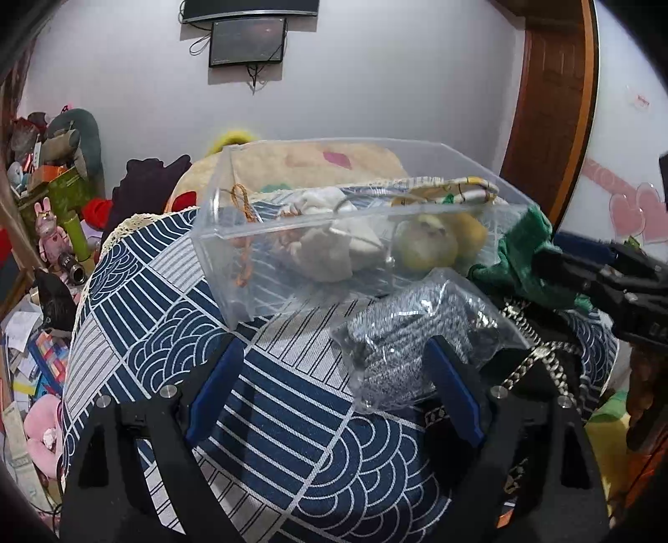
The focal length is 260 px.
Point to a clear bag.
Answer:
(409, 347)

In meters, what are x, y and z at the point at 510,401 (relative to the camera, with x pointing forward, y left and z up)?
(0.062, -0.058, -0.043)

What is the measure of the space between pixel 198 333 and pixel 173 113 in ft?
4.909

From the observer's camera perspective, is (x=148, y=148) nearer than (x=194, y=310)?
No

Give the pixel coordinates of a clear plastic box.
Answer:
(267, 255)

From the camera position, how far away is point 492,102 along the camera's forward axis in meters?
1.463

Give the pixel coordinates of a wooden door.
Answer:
(551, 100)

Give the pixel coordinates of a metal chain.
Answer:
(544, 351)

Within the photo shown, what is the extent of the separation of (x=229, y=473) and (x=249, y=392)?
50 millimetres

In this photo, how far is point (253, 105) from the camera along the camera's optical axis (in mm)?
1162

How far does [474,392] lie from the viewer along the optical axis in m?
0.070

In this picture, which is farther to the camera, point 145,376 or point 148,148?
point 148,148

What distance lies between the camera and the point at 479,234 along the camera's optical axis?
0.535ft

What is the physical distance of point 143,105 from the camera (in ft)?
2.956

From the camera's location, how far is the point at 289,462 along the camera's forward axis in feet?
0.326

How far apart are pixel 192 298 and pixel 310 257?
0.346 feet

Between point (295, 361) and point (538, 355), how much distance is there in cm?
13.4

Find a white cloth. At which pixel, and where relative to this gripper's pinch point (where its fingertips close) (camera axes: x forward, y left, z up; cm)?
(330, 247), offset (0.6, 0.2, 4.7)

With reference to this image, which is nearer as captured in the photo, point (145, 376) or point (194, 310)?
point (145, 376)

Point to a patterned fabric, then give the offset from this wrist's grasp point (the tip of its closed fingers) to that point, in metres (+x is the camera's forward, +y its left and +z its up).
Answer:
(455,194), offset (0.014, -0.077, 0.083)

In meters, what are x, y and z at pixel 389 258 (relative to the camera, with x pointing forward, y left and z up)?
(0.158, -0.034, 0.007)

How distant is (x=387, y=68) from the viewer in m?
1.192

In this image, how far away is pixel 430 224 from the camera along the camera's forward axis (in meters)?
0.144
